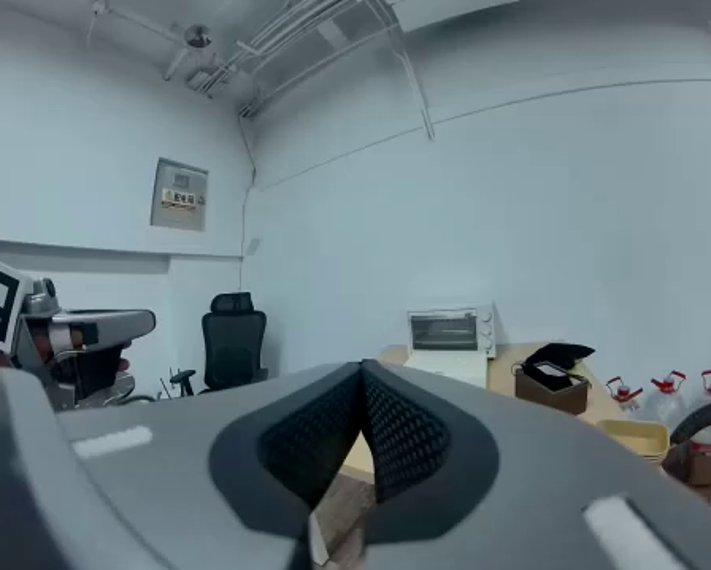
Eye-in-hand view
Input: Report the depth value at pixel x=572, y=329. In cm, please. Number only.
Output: 98.8
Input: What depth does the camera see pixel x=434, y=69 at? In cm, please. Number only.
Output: 120.3
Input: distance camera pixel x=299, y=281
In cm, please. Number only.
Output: 189.6
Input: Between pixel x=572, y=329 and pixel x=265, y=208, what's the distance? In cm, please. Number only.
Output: 243.2
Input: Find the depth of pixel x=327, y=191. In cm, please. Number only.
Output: 170.6
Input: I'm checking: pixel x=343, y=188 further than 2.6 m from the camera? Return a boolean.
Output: False
